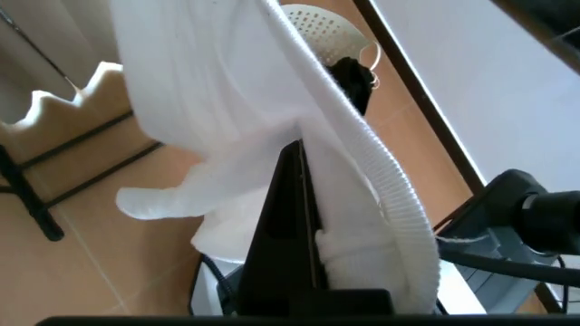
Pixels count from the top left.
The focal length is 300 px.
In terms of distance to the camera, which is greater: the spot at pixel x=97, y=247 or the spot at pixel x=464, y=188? The spot at pixel x=464, y=188.
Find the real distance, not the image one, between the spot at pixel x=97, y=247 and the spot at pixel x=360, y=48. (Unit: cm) Around 127.4 cm.
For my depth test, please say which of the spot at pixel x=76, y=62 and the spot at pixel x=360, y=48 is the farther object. The spot at pixel x=360, y=48.
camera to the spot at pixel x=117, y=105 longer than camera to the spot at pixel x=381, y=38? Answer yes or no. No.
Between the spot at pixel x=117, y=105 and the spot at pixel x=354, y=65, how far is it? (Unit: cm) Around 94.1 cm.
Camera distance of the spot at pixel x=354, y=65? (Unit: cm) Around 107.3 cm.
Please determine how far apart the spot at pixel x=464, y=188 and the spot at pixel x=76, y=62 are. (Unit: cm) Around 187.0 cm.
